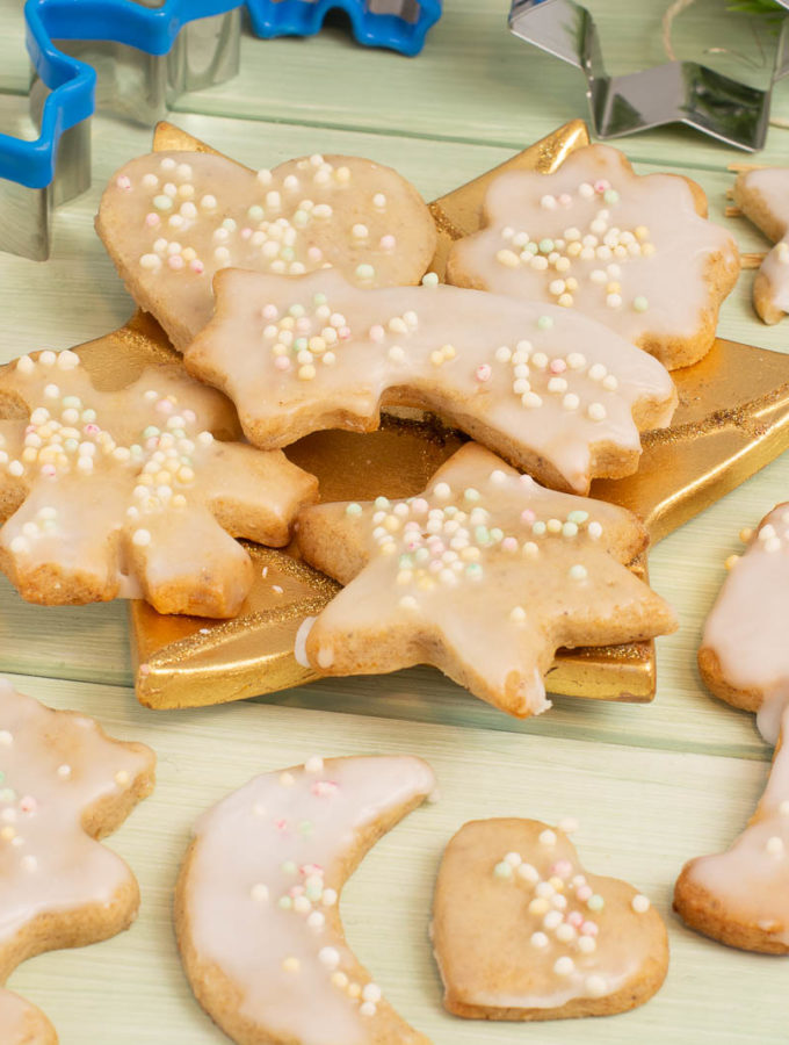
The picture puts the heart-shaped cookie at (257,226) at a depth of 39 cm.
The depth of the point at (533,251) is 39 cm.
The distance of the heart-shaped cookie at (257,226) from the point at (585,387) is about 7 cm.
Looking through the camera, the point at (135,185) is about 39 cm away.
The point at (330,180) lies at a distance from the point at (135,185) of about 4 cm.
